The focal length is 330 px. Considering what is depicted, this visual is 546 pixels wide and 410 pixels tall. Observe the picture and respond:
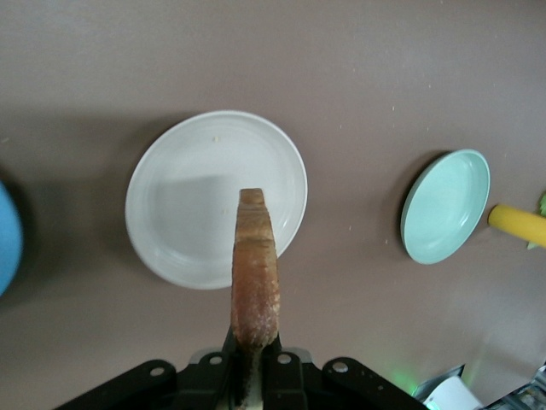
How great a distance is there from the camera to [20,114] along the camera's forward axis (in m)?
0.266

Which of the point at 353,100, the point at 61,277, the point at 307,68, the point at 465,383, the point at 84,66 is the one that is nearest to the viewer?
the point at 84,66

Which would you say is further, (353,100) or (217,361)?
(353,100)

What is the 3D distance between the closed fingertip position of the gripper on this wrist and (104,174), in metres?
0.231

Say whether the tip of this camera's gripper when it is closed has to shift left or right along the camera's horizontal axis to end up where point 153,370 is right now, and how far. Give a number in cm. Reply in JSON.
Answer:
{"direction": "left", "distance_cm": 3.0}

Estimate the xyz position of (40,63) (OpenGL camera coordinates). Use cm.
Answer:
(-18.7, 11.5, -26.0)

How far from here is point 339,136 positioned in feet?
1.375

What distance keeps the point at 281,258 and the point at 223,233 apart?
106 millimetres

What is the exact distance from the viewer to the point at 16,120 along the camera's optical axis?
0.266 meters

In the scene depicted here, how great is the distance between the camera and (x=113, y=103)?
29.3cm

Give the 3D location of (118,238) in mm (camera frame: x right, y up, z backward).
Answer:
(-162, -31, -339)

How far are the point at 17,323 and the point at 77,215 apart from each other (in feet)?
0.406

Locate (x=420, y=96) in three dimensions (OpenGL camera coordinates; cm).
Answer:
(20.2, 15.7, -45.8)

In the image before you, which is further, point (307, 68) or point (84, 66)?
point (307, 68)

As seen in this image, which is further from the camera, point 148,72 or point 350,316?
point 350,316

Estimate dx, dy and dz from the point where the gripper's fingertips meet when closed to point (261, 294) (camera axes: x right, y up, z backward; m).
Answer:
(0.005, 0.030, 0.040)

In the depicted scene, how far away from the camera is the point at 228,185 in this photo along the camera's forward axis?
14.18 inches

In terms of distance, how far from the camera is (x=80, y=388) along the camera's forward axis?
379mm

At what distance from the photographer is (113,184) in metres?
0.318

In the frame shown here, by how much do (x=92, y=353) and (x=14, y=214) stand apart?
19.0 centimetres

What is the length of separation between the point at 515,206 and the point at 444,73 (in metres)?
0.408

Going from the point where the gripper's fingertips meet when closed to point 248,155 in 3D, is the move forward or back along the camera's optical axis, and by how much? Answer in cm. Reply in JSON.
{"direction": "forward", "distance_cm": 19.8}

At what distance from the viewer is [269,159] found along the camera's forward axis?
37.5 cm

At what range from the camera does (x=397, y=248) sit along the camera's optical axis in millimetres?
561

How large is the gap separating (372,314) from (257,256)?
1.728ft

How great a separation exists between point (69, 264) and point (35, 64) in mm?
182

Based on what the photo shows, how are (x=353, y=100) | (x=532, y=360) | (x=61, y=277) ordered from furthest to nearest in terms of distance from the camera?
(x=532, y=360), (x=353, y=100), (x=61, y=277)
